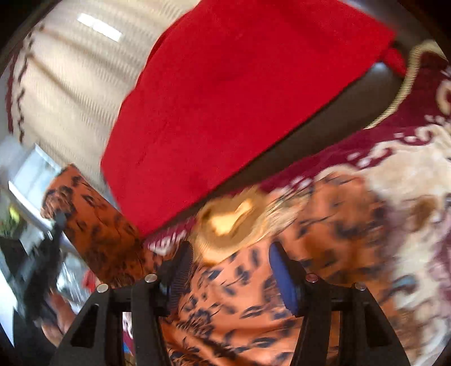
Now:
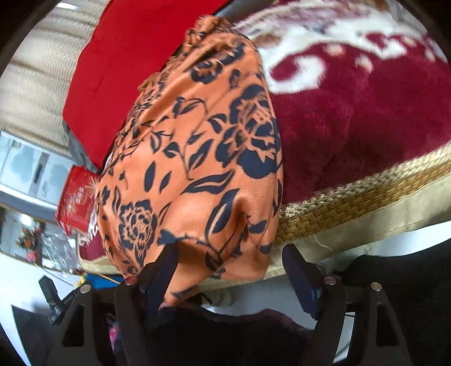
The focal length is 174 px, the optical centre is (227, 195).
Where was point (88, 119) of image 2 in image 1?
[128, 187]
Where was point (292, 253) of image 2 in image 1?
on the gripper
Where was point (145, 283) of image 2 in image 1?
on the gripper
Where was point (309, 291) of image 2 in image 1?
on the gripper
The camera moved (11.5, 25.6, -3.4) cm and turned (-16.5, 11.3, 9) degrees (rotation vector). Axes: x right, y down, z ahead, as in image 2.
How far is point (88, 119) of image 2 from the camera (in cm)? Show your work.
In image 1: (128, 187)
Lens distortion: too large to triangulate
Depth by eye ≈ 62.0 cm
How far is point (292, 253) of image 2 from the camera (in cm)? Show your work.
In image 1: it moves with the camera, so can't triangulate
Depth by eye ≈ 9.8 cm
